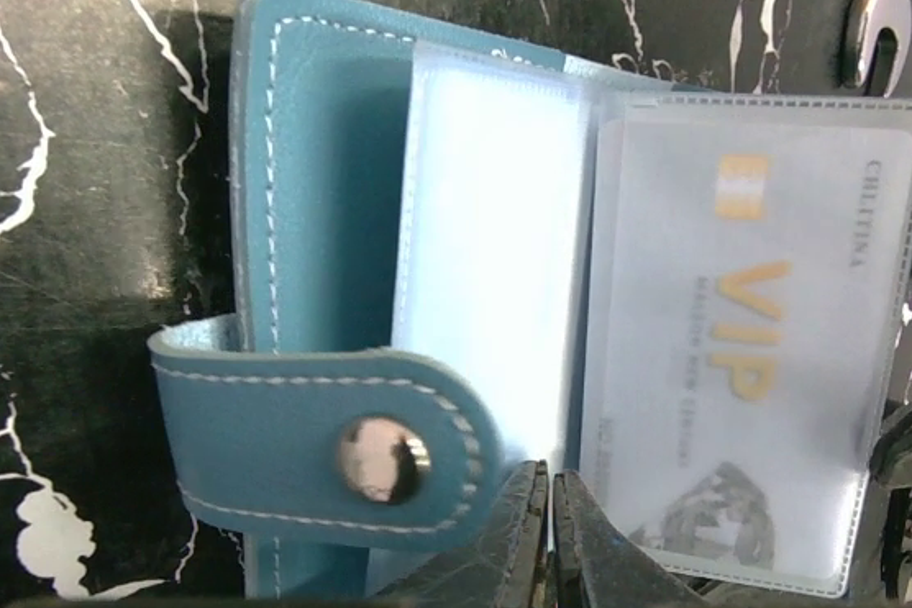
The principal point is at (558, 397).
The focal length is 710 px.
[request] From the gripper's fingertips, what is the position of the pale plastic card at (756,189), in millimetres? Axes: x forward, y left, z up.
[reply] (-21, -38, 55)
